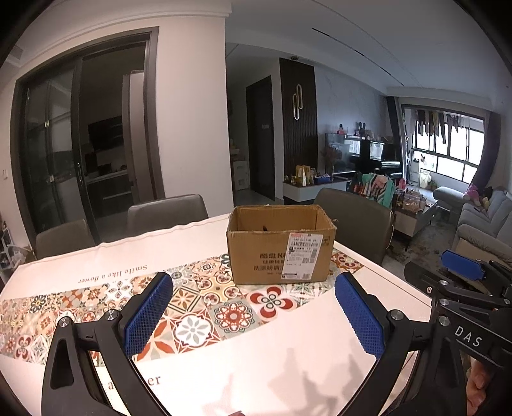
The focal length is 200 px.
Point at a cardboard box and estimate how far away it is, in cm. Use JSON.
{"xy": [260, 233], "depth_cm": 39.7}
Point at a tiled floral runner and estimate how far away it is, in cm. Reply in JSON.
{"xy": [207, 311], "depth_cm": 38.6}
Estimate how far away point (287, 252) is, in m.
0.41
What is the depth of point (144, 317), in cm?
7.5
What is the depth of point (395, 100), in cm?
311.2
